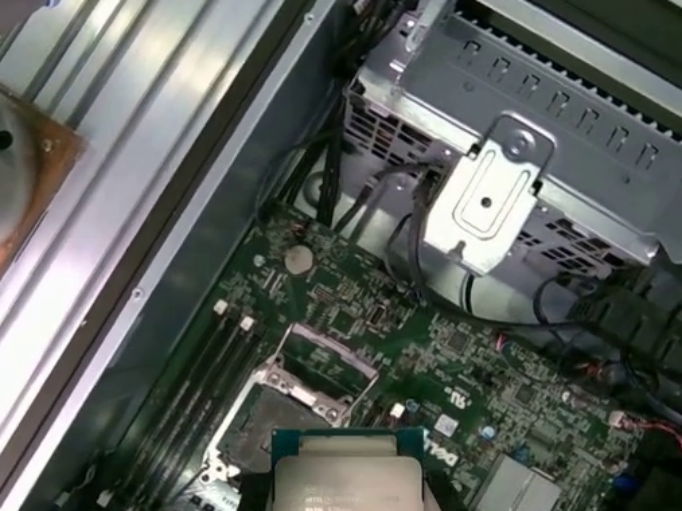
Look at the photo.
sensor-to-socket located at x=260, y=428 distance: 355mm.
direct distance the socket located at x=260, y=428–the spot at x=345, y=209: 167mm.
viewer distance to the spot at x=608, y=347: 360mm.
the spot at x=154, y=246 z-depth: 220mm.
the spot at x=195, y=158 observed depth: 224mm.
